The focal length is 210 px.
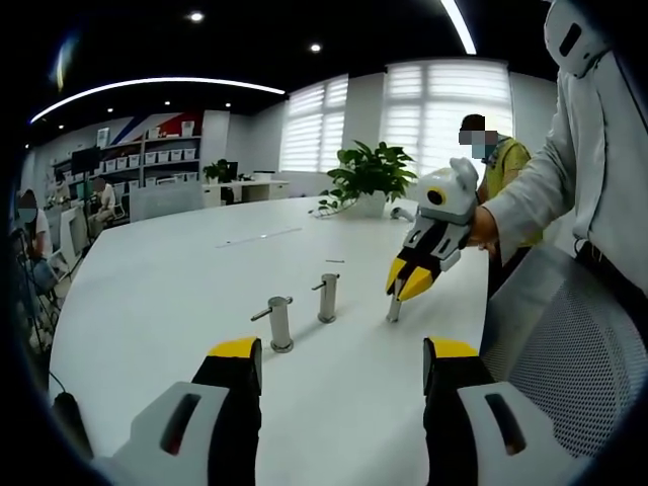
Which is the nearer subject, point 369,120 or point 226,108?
point 369,120

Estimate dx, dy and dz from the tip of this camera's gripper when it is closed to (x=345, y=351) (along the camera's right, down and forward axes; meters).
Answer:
(0.004, 0.062, 0.109)

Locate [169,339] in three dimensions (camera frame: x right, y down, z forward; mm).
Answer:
(-210, 115, 183)

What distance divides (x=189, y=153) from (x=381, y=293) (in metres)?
5.25

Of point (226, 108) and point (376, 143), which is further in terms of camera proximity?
point (226, 108)

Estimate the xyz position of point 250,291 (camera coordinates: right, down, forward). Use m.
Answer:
(-0.145, 0.072, 0.322)

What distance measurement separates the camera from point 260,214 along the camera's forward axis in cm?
86.9

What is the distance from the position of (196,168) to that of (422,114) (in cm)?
466.5

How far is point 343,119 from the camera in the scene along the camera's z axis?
2.85m

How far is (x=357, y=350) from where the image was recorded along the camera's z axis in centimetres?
22.7

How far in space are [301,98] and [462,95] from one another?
298.3 centimetres

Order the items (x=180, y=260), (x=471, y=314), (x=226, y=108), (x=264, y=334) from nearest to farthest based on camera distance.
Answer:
(x=264, y=334)
(x=471, y=314)
(x=180, y=260)
(x=226, y=108)

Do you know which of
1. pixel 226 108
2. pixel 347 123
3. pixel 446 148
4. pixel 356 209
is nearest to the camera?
pixel 356 209

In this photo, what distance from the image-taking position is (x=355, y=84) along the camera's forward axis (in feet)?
8.44

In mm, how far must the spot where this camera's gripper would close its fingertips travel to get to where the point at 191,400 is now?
90

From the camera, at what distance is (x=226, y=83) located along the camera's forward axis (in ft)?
8.38

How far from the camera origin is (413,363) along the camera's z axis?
206mm

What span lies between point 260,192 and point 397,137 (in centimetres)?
224.9

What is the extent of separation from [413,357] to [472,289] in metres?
0.26

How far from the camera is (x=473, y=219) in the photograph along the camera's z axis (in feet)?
0.83

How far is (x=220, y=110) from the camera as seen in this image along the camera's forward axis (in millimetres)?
3895

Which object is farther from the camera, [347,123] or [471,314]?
[347,123]

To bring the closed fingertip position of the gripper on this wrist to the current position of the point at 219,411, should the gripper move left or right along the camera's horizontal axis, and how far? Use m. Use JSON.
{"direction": "left", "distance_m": 0.039}

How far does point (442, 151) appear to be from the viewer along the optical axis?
2.10 m

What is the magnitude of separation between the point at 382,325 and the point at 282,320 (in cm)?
13.9

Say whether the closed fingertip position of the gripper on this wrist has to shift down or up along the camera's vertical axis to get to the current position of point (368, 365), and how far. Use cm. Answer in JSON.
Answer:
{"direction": "down", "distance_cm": 7.0}

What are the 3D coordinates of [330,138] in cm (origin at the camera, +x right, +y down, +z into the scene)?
(-14.7, -176.2, 316.3)
